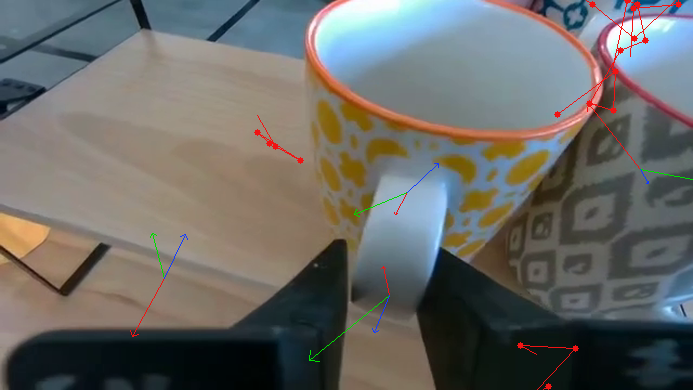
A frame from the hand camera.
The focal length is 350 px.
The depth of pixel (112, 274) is 321 mm.
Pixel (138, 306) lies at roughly 303 mm from the camera.
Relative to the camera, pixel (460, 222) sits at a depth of 101 mm.
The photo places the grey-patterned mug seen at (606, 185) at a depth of 107 mm.
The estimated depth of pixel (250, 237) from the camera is 180 mm.
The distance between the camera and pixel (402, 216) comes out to 79 mm.
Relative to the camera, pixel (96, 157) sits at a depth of 211 mm.
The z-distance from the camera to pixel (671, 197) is 95 mm.
